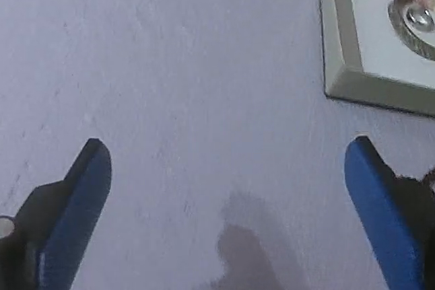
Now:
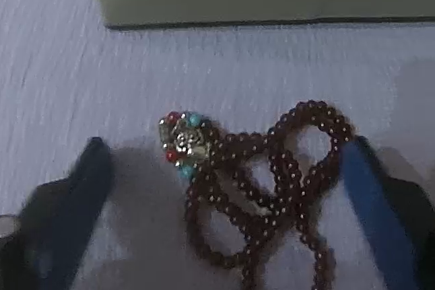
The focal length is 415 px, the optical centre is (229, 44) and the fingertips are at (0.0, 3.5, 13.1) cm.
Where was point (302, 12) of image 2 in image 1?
out of view
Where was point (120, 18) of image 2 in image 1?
[339, 92]
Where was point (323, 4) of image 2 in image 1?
out of view
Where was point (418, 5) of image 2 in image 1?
out of view
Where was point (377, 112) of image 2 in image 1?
out of view
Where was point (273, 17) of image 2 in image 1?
[425, 111]
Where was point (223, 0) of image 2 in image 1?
[405, 95]
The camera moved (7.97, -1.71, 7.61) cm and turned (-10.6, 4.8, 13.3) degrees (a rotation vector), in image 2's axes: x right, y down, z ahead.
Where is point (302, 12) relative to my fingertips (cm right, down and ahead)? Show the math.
In image 1: out of view, so can't triangulate
Depth ≈ 15.2 cm
Right of the camera = (x - centre x) × depth / focal length = (302 - 229) × 15.2 / 415 = 2.7 cm
Down from the camera = (y - centre y) × depth / focal length = (12 - 44) × 15.2 / 415 = -1.2 cm
Offset = (right, down, depth) - fingertips = (2.7, -1.2, 15.2) - (0.0, 3.5, 13.1) = (2.7, -4.7, 2.1) cm
Between the fingers? no
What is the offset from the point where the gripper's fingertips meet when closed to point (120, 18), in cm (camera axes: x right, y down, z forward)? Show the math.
In image 1: (339, 92)
Lens distortion: small
With the camera's turn undone = (339, 92) rotated by (10.6, -4.8, -13.3) degrees = (302, -7)
Parallax in x = 302 - 120 = 182 px
Pixels from centre = 302 - 229 = 73 px
Depth = (focal length × move right - pixels from centre × move ahead) / parallax = (415 × 7.97 - 73 × 7.61) / 182 = (3307.55 - 555.53) / 182 = 2752.02 / 182 = 15.1 cm
Right of the camera = (x - centre x) × depth / focal length = (120 - 229) × 15.1 / 415 = -4.0 cm
Down from the camera = (y - centre y) × depth / focal length = (18 - 44) × 15.1 / 415 = -0.9 cm
Offset = (right, down, depth) - fingertips = (-4.0, -0.9, 15.1) - (0.0, 3.5, 13.1) = (-4.0, -4.4, 2.0) cm
Between the fingers? no
